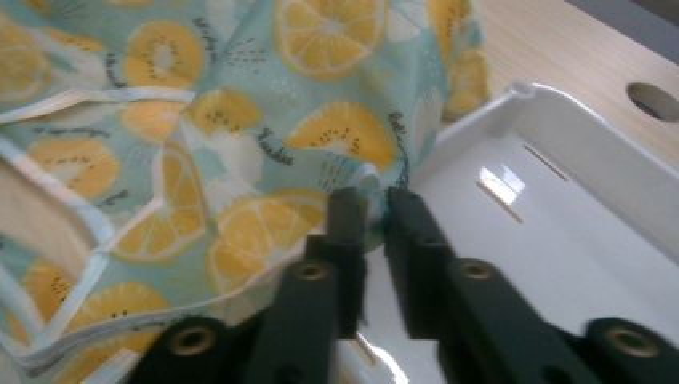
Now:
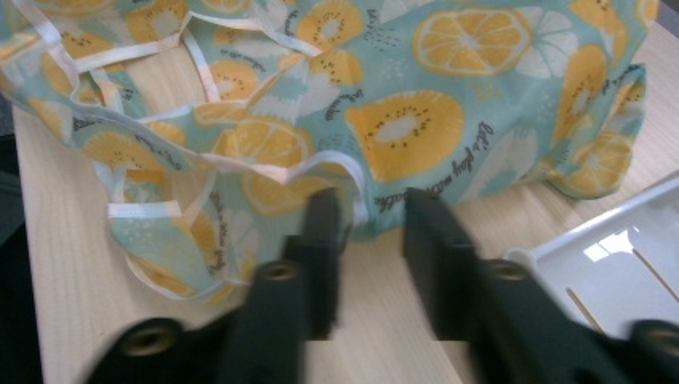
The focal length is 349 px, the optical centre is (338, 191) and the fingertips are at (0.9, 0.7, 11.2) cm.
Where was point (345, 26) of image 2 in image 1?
[178, 48]
